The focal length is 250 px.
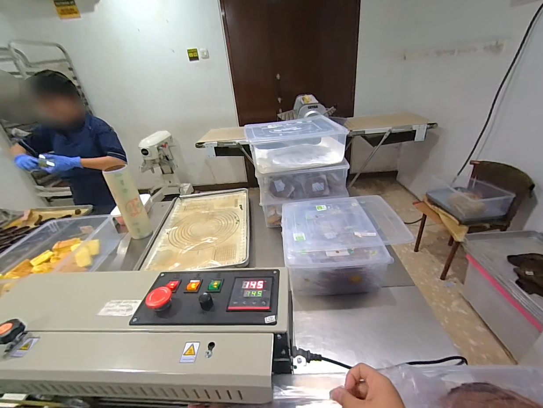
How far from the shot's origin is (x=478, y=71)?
1541 mm

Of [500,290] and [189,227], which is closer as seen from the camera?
[189,227]

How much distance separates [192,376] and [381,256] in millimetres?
528

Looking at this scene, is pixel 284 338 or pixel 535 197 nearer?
pixel 284 338

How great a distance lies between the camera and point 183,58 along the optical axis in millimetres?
2461

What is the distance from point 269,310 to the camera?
38.0 centimetres

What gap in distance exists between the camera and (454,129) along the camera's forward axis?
1.83 metres

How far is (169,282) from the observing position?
0.45 meters

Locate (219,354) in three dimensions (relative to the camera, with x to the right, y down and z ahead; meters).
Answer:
(-0.072, 0.207, 0.338)

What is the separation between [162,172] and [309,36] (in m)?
1.98

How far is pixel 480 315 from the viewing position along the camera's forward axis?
1.38m

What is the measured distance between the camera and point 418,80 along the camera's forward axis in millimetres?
1987

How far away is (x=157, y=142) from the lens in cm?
237.2

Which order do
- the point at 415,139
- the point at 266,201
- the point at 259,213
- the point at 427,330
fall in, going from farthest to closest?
the point at 415,139 → the point at 259,213 → the point at 266,201 → the point at 427,330

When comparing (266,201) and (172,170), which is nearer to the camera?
(266,201)

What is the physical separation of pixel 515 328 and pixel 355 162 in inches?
74.28

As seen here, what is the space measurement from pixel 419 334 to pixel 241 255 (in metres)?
0.56

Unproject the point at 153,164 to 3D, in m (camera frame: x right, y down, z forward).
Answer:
(-1.196, -0.400, 2.500)

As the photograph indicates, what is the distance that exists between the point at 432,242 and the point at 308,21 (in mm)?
2130

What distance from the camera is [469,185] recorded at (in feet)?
5.29

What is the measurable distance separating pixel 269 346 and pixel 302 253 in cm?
37.4

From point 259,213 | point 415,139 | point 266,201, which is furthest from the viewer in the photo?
point 415,139

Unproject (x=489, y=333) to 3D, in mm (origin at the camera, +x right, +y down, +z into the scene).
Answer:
(1164, 693, 1310)
